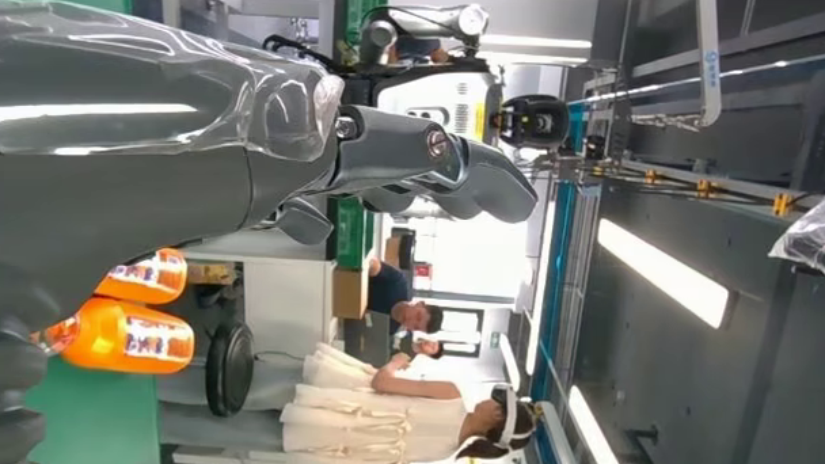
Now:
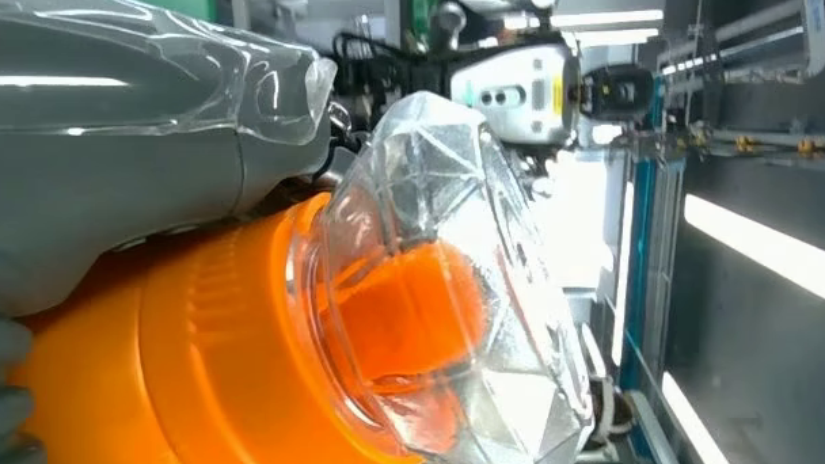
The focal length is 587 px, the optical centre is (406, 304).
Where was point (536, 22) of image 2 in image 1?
[464, 47]
